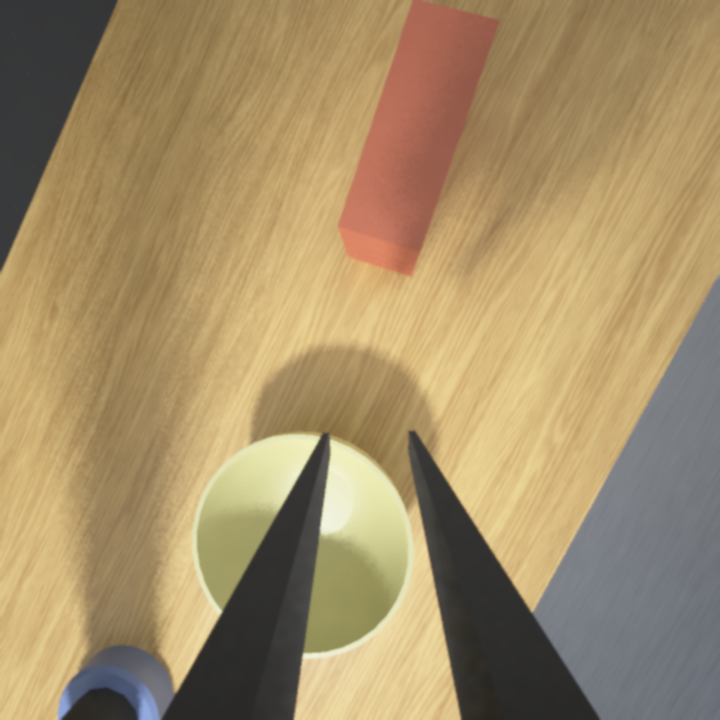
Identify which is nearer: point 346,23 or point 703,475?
point 346,23

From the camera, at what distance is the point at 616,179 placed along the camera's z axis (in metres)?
0.226

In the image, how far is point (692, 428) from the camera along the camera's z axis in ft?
1.466

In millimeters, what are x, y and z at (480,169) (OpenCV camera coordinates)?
(95, -150, 233)

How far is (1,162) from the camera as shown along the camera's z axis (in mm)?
385

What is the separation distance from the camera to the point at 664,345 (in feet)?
0.736

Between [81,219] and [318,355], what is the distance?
0.793ft

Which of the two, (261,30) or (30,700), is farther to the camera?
(30,700)

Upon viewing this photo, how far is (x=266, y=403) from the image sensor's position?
249 millimetres

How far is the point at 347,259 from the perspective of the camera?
0.794ft

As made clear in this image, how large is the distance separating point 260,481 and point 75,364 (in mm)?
198

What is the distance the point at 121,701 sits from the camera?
0.776 feet

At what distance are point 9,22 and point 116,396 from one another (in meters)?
0.468

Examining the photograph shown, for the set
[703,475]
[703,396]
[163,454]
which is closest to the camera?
[163,454]

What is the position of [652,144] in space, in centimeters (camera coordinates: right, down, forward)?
(22.1, -16.2, 22.3)

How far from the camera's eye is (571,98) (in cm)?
22.7

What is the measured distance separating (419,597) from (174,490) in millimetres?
225

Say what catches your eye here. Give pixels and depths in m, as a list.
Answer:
- bowl (349, 539): 0.238 m
- block (414, 134): 0.180 m
